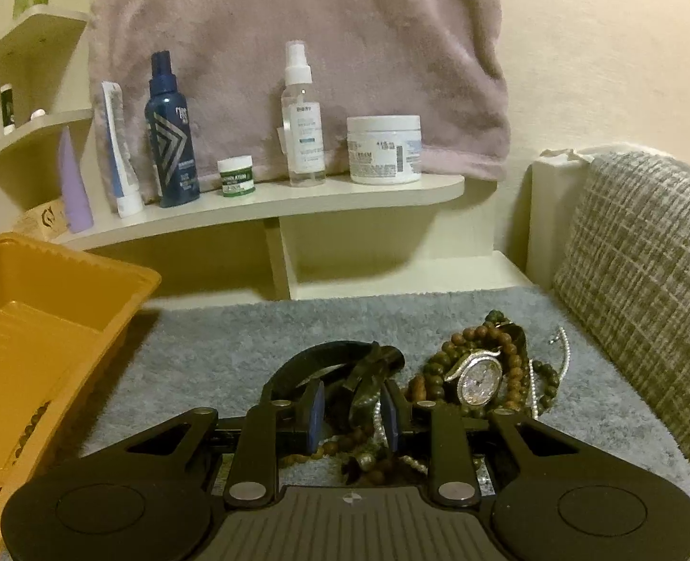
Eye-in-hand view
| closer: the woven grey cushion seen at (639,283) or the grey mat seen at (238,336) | The woven grey cushion. |
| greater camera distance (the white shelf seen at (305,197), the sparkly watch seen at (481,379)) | The white shelf. |
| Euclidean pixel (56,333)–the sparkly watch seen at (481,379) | 343mm. |
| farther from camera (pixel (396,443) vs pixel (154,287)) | Pixel (154,287). |
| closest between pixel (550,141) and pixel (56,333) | Pixel (56,333). |
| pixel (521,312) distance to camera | 262mm. |
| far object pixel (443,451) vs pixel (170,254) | Pixel (170,254). |
